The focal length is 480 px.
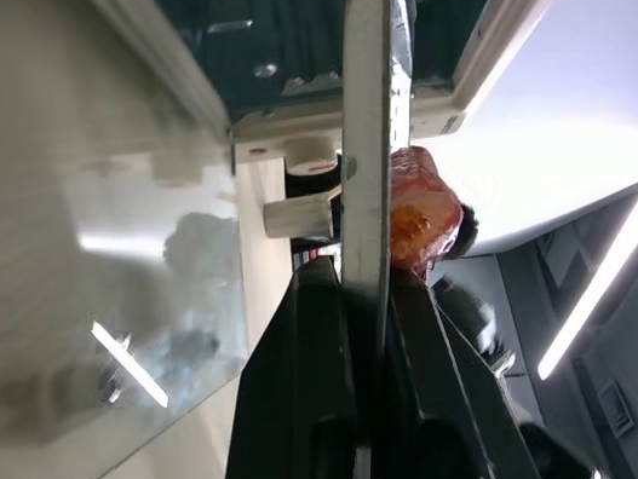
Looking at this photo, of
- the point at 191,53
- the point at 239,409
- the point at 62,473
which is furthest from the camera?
the point at 191,53

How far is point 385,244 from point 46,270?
0.371 ft

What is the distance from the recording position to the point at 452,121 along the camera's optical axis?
13.11 inches

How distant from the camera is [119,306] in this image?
171mm

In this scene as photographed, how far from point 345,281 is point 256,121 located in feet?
0.87

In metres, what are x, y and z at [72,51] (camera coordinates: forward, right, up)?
(0.157, -0.084, 0.064)

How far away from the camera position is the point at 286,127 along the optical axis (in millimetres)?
316

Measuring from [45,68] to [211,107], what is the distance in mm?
148

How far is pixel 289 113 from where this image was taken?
12.26 inches

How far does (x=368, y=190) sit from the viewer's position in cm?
6.7

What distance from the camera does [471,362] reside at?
65 millimetres

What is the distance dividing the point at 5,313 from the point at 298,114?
0.742ft

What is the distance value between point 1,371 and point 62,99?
86 millimetres

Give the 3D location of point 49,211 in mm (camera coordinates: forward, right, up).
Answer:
(140, -81, 9)

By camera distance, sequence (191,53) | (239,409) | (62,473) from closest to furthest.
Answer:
(239,409) < (62,473) < (191,53)

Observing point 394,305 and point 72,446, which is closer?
point 394,305

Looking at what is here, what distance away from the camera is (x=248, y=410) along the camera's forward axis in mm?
61

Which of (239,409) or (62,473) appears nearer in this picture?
(239,409)

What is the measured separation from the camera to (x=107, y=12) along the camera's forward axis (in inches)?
7.04

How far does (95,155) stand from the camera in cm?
16.7

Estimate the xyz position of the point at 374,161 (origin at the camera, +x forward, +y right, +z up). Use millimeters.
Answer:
(66, 8, 11)

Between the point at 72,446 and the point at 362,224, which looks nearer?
the point at 362,224

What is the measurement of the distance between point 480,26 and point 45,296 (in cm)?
24.2
